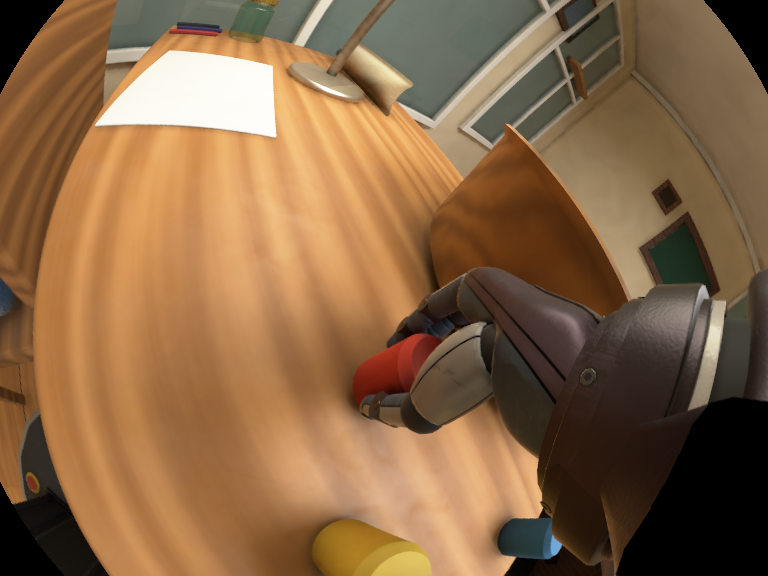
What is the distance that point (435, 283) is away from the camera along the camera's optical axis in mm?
274

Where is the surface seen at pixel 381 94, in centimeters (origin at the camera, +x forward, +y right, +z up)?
(46.3, -0.6, 42.9)

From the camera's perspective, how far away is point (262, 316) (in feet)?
0.497

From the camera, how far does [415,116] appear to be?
125.2 cm

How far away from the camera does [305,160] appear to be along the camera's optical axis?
0.825 ft

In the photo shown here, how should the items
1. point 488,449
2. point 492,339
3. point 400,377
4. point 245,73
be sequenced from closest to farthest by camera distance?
point 492,339 < point 400,377 < point 488,449 < point 245,73

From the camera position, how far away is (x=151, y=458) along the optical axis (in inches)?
2.84

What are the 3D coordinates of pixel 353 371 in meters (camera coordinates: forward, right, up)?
(0.170, -0.021, -0.057)

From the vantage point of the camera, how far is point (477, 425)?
209 millimetres

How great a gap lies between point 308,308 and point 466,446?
0.177 metres

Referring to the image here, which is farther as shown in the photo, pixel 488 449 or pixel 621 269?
pixel 621 269

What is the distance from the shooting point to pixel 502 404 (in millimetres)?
59

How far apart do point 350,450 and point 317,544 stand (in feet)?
0.215

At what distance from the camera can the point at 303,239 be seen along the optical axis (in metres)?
0.200

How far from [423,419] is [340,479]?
90 mm

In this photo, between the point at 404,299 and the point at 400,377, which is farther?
the point at 404,299

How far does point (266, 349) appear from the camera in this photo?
14.3cm

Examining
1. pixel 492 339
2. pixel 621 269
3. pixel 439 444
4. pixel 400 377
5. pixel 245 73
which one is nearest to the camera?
pixel 492 339

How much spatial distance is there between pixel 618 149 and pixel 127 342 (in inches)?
128.35

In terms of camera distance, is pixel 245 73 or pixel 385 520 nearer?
pixel 385 520

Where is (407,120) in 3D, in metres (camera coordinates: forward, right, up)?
(0.566, 0.060, 0.428)

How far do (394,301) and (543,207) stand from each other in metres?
0.144

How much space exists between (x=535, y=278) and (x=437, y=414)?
0.136m
